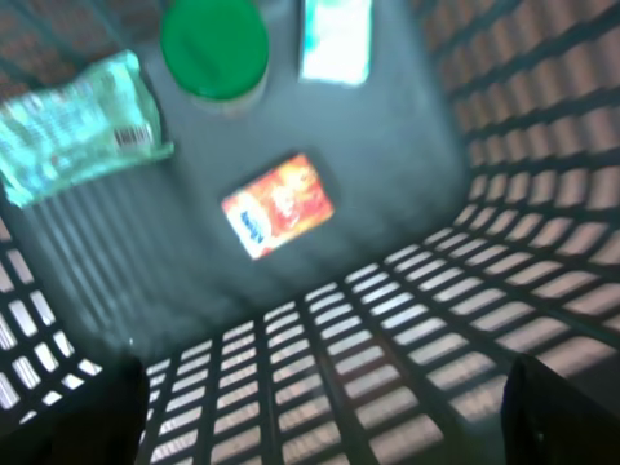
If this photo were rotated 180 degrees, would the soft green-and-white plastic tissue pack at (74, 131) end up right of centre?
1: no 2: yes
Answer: 2
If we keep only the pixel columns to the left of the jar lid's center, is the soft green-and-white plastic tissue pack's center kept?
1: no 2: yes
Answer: 2
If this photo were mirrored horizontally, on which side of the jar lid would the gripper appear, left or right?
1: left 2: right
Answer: 1
